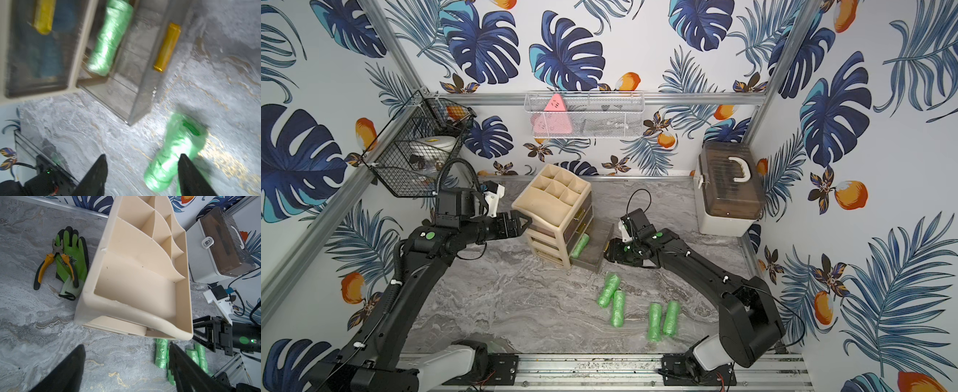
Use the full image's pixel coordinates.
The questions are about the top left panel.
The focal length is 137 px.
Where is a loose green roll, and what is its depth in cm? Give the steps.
Pixel: (176, 151)
Endpoints: (160, 191), (193, 118)
Apparent size = sqrt((193 - 160)^2 + (191 - 118)^2) = 80 px
Actual size ≈ 11.2 cm
Distance = focal length * actual size / apparent size = 137 * 11.2 / 80 = 19.2 cm
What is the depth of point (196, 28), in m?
0.181
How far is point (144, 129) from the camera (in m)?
0.239
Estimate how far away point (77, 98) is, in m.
0.329
